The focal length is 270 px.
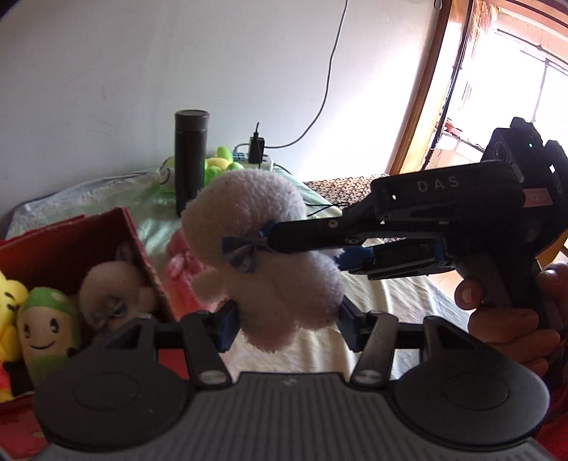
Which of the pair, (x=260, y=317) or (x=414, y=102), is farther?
(x=414, y=102)

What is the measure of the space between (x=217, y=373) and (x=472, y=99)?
274.6 centimetres

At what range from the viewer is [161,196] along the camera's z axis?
53.1 cm

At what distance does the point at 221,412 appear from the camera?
0.047 meters

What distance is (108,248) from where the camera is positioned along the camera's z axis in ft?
0.883

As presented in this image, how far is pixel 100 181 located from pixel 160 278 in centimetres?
37.1

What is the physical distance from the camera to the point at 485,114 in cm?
176.7

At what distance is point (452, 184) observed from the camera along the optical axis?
10.5 centimetres

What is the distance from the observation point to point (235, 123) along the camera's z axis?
724 mm

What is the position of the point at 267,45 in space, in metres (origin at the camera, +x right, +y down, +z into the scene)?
(-0.073, -0.552, 0.620)

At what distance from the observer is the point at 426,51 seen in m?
1.042

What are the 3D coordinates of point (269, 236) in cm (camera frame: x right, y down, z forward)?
(-1.4, 0.1, 15.3)

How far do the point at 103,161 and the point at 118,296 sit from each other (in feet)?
1.693

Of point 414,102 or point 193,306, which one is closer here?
point 193,306

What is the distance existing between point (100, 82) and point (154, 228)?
1.276 ft

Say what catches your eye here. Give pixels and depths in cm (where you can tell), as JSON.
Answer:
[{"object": "red box", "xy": [88, 241], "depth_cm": 24.5}, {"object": "beige plush", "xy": [113, 290], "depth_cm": 19.5}, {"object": "small blue bow", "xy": [245, 251], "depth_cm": 15.3}, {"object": "yellow plush", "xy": [9, 301]}, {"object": "white plush bunny", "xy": [269, 269], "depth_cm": 15.1}, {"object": "green-capped smiling plush", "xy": [46, 326]}]

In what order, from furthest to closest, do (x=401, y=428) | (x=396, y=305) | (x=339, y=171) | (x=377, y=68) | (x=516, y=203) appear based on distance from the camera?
1. (x=339, y=171)
2. (x=377, y=68)
3. (x=396, y=305)
4. (x=516, y=203)
5. (x=401, y=428)

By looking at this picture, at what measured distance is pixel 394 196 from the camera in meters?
0.114
